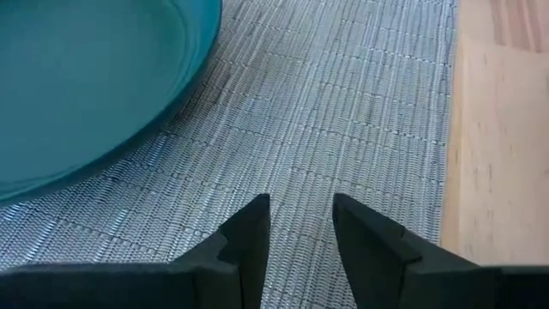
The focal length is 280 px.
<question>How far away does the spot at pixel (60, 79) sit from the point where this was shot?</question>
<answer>Maybe 7 in.</answer>
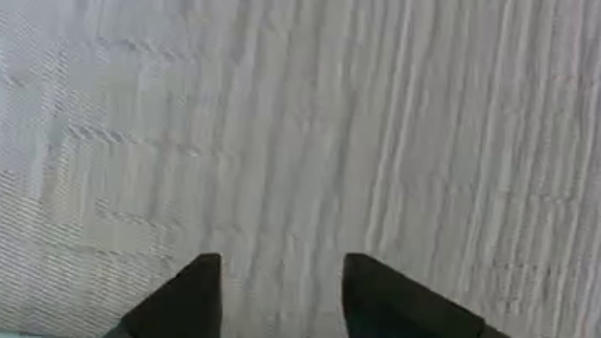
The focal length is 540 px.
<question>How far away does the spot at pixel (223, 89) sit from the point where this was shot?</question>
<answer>Maybe 6 in.</answer>
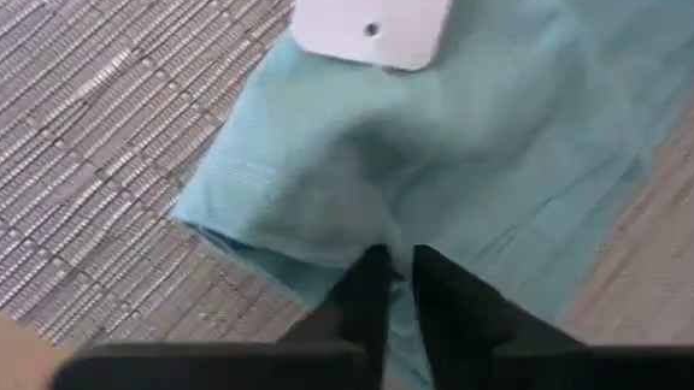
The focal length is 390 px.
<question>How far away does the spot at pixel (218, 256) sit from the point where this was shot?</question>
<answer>Maybe 5 in.</answer>
